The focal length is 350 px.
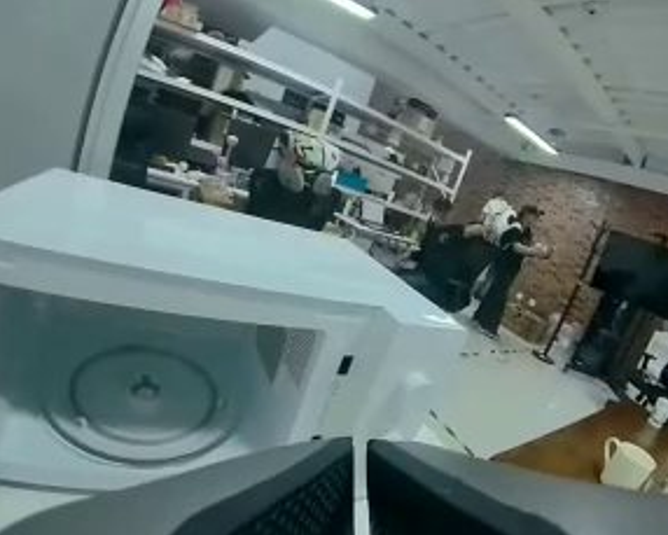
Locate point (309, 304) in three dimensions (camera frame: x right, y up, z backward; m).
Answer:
(-0.021, -0.032, -0.296)

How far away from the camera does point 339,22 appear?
10.991 ft

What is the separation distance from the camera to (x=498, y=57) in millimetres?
3152

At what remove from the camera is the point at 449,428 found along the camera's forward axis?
6.540ft

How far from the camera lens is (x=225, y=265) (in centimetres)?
29.4

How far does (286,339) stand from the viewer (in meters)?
0.40

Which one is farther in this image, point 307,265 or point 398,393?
point 307,265

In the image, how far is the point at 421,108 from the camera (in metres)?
3.67

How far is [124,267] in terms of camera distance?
22.7 centimetres

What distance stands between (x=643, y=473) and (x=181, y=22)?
3.54 m

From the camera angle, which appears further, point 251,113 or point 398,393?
point 251,113

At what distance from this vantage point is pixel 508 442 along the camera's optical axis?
199.6 centimetres

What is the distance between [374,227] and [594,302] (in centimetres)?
307.1

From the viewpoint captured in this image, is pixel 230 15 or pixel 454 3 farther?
pixel 230 15

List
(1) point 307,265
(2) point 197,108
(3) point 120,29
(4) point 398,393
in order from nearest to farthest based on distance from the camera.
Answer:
1. (4) point 398,393
2. (1) point 307,265
3. (3) point 120,29
4. (2) point 197,108

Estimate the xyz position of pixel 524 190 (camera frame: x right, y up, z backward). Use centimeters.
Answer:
(293.3, 120.3, -492.5)

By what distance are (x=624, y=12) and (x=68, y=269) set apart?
3076 millimetres

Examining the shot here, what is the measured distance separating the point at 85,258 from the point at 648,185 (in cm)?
542.7

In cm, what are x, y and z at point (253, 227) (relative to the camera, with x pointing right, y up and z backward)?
(-10.6, 5.2, -45.7)

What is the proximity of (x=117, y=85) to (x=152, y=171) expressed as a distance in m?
2.19

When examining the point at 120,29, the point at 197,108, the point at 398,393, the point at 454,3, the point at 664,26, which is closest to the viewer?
the point at 398,393

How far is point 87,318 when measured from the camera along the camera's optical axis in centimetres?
44.4

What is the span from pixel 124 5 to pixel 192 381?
56.5cm
